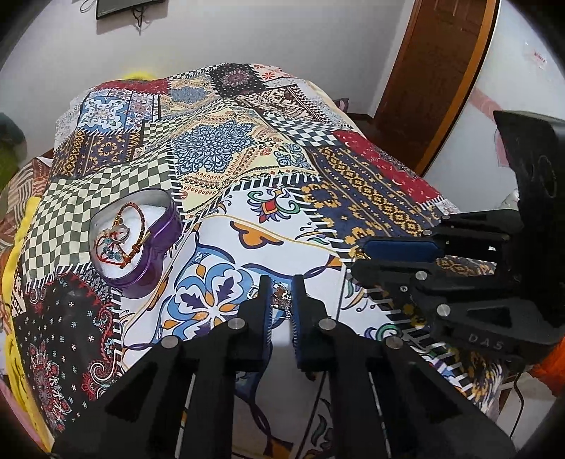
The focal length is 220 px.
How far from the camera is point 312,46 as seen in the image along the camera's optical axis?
114.0 cm

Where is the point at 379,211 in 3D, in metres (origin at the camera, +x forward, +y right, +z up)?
(0.222, 0.105, 0.017)

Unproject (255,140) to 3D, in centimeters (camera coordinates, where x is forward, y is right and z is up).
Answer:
(26.2, -3.5, 11.2)

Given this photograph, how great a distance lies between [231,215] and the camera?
174mm

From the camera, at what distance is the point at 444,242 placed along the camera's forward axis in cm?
11.9

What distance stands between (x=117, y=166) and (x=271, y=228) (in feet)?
0.977

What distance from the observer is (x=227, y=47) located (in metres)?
0.939

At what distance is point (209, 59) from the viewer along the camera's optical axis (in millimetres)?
953

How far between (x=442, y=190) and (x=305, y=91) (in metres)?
0.952

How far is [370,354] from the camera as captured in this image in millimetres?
63

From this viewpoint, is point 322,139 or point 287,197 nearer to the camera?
point 287,197

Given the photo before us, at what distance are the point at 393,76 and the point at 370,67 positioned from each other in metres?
0.238

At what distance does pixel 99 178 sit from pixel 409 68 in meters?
2.169

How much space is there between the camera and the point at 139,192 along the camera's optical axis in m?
0.183

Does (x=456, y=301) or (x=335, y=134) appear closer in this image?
(x=456, y=301)

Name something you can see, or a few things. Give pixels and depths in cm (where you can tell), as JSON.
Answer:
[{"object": "red braided bracelet", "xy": [136, 233]}, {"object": "brown wooden door", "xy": [431, 71], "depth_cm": 109.2}, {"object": "bed", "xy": [353, 170], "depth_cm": 28.0}, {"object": "open purple heart-shaped tin", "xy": [155, 261], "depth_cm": 16.0}, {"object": "silver ring", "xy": [283, 295]}]

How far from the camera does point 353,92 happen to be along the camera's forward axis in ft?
5.372

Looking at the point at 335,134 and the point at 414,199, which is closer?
the point at 414,199
